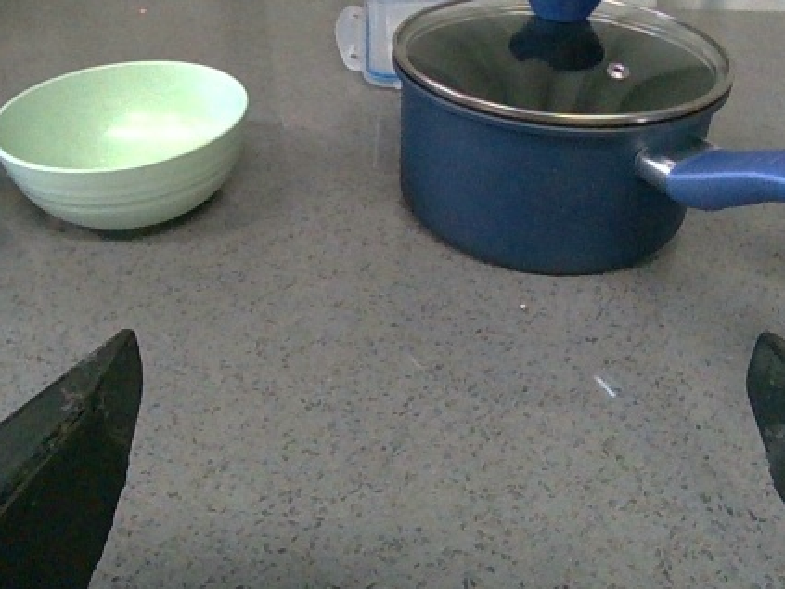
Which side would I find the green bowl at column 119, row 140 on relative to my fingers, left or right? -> Left, that's it.
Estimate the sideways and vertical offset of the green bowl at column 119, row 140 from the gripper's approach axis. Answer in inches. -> The gripper should go 6.4 in left and 5.3 in down.
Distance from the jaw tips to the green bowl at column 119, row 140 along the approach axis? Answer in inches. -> 13.0 in forward.
